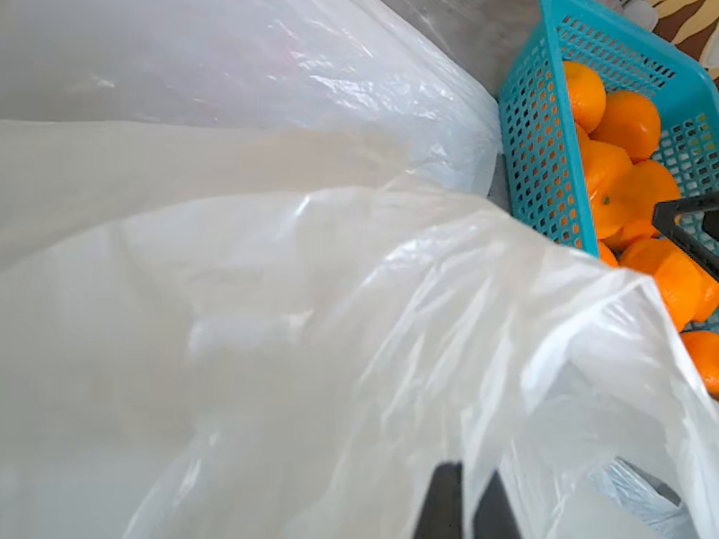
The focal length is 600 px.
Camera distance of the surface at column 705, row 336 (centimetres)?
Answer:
47.3 cm
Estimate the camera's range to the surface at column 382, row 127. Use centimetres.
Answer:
45.1 cm
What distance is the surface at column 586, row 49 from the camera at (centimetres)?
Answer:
51.9 cm
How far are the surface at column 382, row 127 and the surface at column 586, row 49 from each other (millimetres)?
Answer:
225 mm
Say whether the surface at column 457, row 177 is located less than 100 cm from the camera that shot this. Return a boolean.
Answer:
true
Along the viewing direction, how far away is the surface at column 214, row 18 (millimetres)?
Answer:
402 mm
